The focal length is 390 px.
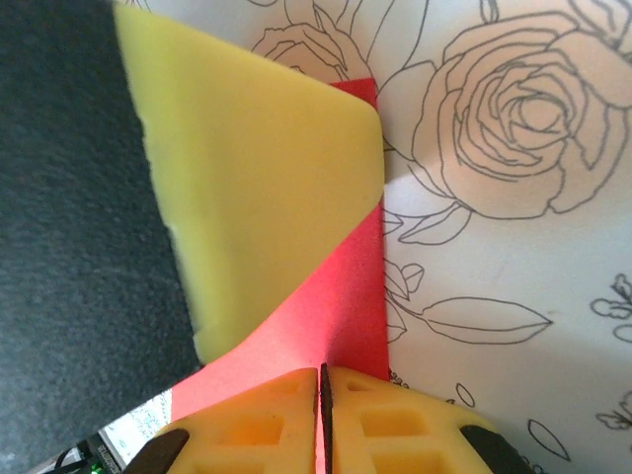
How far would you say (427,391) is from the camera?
0.074 meters

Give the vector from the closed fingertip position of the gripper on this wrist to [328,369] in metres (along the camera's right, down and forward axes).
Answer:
(0.001, -0.006, -0.008)

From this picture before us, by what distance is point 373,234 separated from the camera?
0.231 ft

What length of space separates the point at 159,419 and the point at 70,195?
8.76 inches

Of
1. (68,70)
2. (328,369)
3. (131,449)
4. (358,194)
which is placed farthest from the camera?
(131,449)

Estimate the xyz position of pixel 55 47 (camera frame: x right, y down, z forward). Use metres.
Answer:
(-0.021, -0.015, 0.030)

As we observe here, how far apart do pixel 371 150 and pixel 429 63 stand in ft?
0.048

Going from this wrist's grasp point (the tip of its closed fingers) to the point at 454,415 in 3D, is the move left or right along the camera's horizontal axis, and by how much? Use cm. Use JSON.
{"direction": "right", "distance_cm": 2.2}

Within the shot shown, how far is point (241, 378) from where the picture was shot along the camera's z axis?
0.128 metres

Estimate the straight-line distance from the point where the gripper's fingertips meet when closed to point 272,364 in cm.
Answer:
2.4

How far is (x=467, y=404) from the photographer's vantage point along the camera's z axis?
0.068 meters

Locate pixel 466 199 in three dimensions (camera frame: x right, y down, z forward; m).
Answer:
(0.022, -0.005, 0.057)

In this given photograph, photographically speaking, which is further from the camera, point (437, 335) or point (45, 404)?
point (437, 335)

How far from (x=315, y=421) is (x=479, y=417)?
0.028m

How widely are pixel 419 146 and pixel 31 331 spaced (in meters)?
0.054

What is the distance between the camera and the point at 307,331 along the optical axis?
0.095 meters

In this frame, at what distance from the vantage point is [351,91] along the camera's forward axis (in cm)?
6.5

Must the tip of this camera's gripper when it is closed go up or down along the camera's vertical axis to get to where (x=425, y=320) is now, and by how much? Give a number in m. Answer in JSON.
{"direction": "up", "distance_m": 0.021}

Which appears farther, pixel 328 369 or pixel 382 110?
pixel 328 369

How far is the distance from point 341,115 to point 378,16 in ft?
0.061

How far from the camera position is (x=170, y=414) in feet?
0.654

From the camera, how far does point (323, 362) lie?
0.095 m

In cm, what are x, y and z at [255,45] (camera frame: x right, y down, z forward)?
(-1.3, -3.9, 7.9)

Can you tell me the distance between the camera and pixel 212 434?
0.061m

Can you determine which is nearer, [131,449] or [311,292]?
[311,292]

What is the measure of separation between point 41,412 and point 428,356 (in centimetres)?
5.8

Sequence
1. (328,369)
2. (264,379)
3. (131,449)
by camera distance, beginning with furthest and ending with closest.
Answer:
(131,449), (264,379), (328,369)
